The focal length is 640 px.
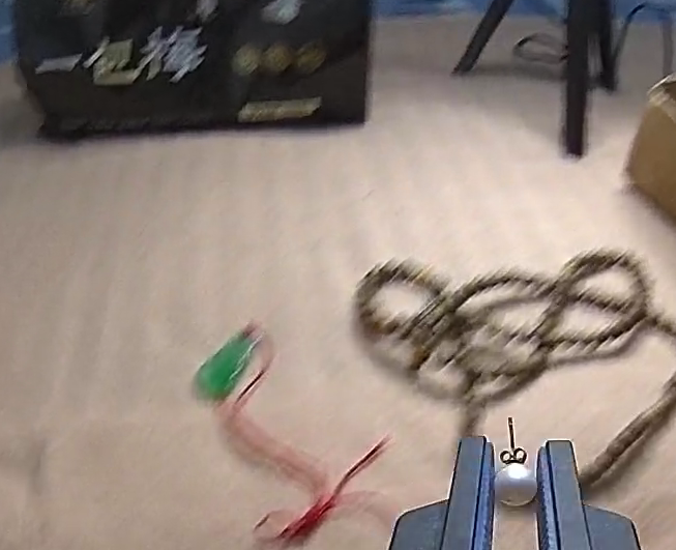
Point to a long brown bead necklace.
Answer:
(519, 321)

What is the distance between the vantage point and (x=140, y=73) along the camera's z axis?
373 millimetres

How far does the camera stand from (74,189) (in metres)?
0.35

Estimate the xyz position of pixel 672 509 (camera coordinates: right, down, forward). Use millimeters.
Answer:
(113, 83, 188)

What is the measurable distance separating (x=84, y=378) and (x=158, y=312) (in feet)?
0.15

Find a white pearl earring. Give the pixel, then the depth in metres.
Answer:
(515,483), 0.115 metres

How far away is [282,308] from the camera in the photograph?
27.3cm

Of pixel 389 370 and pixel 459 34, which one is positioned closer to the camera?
pixel 389 370

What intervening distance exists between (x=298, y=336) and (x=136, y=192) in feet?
0.48

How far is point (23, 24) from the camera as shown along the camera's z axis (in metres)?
0.35

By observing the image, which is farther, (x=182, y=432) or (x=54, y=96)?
(x=54, y=96)

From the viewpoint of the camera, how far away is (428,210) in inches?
12.71

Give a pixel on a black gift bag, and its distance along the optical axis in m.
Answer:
(197, 24), 0.362 m

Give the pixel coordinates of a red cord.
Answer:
[320,512]

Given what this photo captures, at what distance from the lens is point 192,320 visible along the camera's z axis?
27.0 centimetres

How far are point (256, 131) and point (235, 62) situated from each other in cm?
4.5

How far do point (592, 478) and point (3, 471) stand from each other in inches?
8.58

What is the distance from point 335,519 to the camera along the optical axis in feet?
0.65

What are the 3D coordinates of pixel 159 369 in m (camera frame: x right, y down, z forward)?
(-0.073, 0.036, 0.249)

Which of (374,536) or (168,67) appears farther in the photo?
(168,67)

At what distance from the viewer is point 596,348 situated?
0.25 metres
